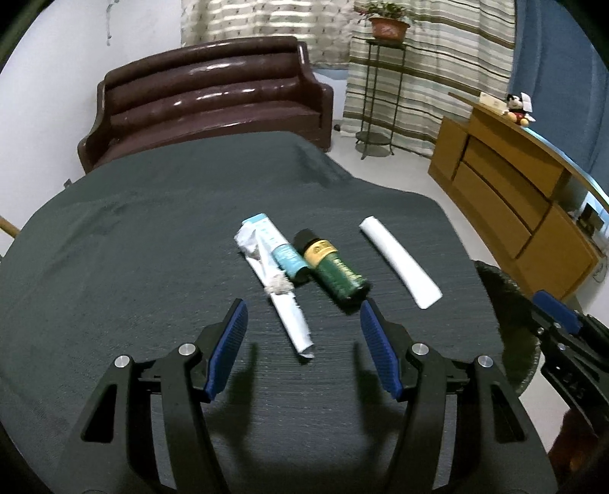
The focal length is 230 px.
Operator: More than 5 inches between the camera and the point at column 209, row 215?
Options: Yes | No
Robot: Yes
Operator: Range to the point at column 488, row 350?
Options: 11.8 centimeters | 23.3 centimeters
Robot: 11.8 centimeters
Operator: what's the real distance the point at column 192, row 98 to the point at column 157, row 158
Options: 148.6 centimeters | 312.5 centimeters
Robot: 148.6 centimeters
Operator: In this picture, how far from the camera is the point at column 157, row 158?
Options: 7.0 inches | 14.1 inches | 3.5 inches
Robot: 14.1 inches
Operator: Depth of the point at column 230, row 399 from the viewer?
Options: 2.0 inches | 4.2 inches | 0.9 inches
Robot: 4.2 inches
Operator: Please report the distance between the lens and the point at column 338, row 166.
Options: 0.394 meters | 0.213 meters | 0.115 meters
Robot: 0.394 meters
